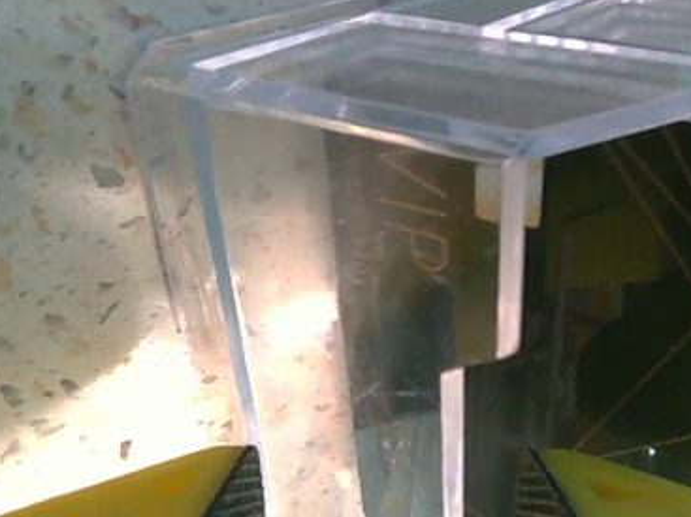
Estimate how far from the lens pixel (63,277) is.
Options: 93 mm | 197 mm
93 mm
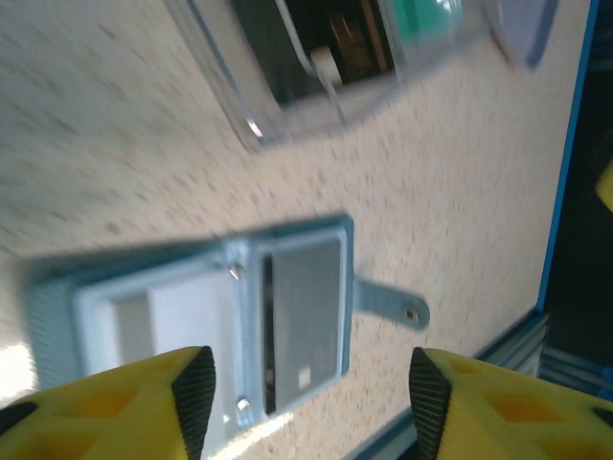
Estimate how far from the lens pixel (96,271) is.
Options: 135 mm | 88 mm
135 mm
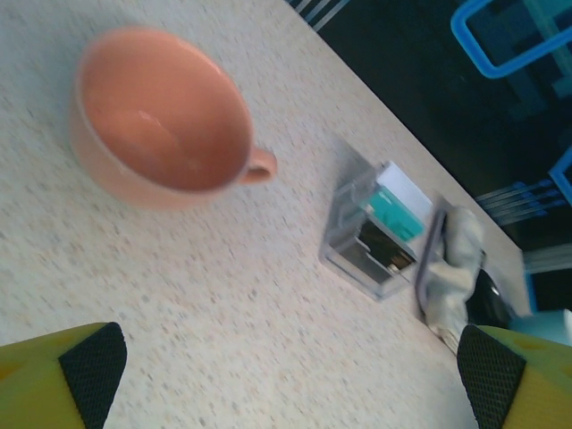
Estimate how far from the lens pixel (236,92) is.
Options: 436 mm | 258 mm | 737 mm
258 mm
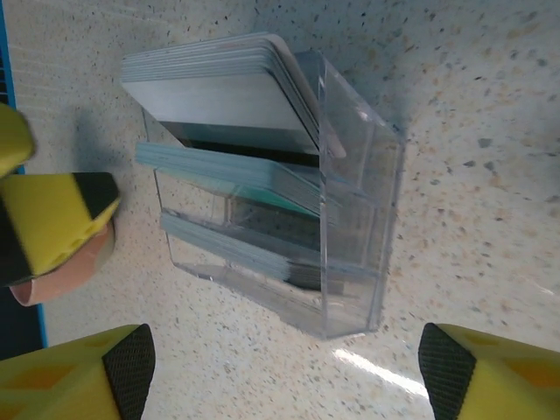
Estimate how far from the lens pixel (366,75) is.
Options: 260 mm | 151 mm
151 mm
